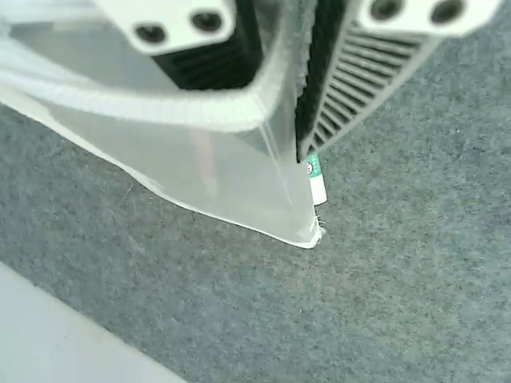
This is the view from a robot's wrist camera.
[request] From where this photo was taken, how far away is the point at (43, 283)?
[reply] 18.5 inches
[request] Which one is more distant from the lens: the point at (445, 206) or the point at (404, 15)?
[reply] the point at (445, 206)
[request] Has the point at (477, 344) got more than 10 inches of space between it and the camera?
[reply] yes
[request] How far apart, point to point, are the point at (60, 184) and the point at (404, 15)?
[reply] 16.0 inches
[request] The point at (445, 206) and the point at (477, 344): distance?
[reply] 5.7 inches
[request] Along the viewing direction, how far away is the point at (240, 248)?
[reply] 14.2 inches
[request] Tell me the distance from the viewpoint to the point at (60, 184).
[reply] 15.5 inches
